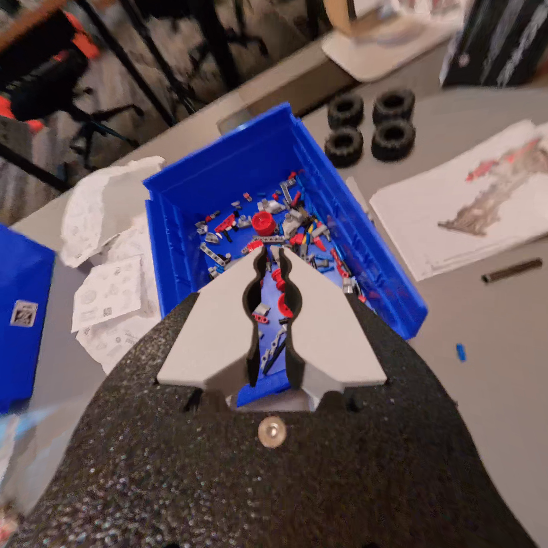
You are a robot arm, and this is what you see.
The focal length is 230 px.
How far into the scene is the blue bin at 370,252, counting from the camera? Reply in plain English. The range from the camera to the blue bin at 370,252 is 21.1 cm.
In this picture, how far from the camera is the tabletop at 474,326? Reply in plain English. The range from the camera to the tabletop at 474,326 is 23.8 cm.
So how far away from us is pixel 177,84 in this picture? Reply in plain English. Pixel 177,84 appears at a camera distance of 129.1 cm.
